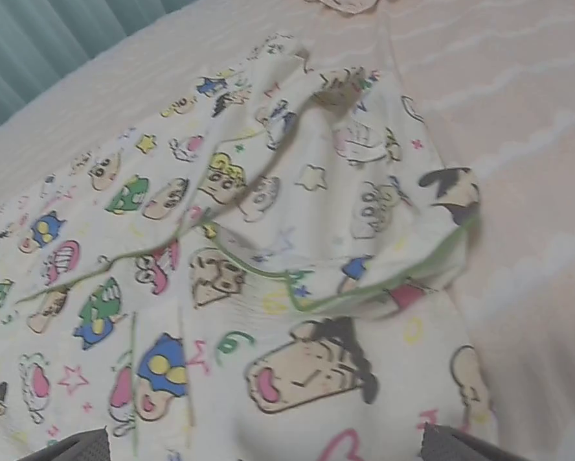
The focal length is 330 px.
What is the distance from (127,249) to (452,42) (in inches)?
15.07

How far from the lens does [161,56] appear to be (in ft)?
2.062

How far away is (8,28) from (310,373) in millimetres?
1782

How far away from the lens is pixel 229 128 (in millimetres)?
296

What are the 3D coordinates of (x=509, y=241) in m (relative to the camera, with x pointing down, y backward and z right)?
(0.004, -0.169, 0.123)

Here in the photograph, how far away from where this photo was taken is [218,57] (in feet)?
1.583

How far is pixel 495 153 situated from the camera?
0.212 m

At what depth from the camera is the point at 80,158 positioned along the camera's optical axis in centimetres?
39.6

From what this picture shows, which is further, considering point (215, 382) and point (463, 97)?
point (463, 97)

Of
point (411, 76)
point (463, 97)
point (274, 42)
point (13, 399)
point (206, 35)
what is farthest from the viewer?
point (206, 35)

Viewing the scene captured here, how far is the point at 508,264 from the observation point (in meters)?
0.161

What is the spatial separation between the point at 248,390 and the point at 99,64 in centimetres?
113.8

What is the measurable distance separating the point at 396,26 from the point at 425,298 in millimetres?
382

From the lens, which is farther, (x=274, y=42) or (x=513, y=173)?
(x=274, y=42)

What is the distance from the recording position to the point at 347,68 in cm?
25.9

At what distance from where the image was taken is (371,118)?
0.239m

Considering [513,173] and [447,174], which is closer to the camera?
[447,174]

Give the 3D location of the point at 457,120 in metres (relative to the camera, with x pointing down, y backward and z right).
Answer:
(-0.087, -0.243, 0.132)

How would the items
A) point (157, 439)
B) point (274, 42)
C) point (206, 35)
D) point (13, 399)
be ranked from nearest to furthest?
point (157, 439)
point (13, 399)
point (274, 42)
point (206, 35)

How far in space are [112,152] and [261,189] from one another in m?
0.227

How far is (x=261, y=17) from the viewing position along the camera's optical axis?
0.560 meters

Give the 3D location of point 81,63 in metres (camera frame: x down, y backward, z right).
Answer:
(-0.783, -1.281, -0.906)

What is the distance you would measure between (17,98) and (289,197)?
172.9cm
